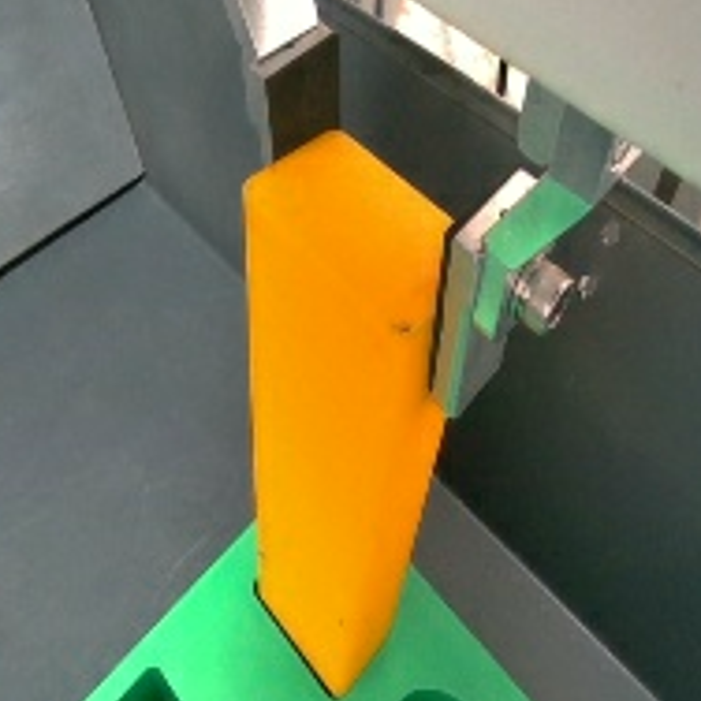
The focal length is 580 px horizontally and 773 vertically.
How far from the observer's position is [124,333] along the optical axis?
0.375 meters

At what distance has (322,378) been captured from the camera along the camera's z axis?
148 millimetres

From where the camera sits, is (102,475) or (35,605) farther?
(102,475)

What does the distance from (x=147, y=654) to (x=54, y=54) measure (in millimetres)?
343

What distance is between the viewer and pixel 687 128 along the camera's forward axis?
0.207 ft

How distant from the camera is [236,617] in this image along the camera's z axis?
23.5 centimetres

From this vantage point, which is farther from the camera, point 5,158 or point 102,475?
point 5,158

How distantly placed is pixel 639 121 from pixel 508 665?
0.834 ft

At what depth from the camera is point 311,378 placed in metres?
0.152

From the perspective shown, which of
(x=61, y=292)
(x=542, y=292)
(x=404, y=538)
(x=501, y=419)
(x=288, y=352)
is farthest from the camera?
(x=61, y=292)

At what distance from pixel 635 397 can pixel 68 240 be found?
0.372 meters

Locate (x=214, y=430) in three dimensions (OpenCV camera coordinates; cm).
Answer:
(-8.0, 3.6, 34.0)

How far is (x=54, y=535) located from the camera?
0.995 feet

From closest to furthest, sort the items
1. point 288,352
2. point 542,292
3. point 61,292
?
1. point 542,292
2. point 288,352
3. point 61,292

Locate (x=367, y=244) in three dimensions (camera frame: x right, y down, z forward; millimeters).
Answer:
(4, -18, 135)

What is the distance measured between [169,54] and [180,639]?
11.09 inches

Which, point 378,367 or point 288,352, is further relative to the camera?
point 288,352

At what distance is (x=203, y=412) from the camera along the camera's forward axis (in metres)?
0.346

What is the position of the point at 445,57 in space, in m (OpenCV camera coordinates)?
(0.059, -0.135, 0.368)

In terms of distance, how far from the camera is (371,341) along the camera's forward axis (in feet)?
0.424

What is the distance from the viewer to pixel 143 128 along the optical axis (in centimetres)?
43.3

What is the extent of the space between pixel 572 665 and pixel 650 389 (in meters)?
0.111

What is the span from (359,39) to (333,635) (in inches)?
8.19
